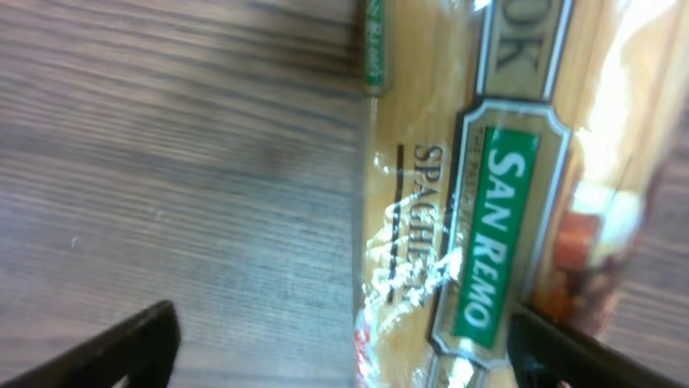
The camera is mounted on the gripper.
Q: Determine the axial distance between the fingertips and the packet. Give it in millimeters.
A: 9
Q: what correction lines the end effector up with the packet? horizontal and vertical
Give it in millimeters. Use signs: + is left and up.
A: -42, 60
